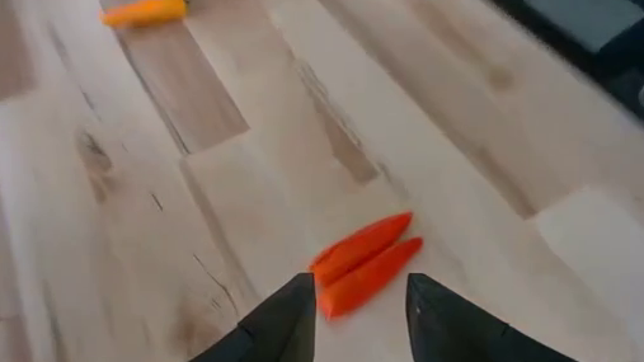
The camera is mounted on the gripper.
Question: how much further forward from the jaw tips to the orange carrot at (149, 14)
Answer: ~204 mm.

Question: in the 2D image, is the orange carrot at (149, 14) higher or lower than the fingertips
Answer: Higher.

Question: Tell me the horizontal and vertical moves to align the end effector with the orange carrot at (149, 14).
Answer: 129 mm to the left and 93 mm up.

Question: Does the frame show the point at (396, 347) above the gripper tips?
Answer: No.

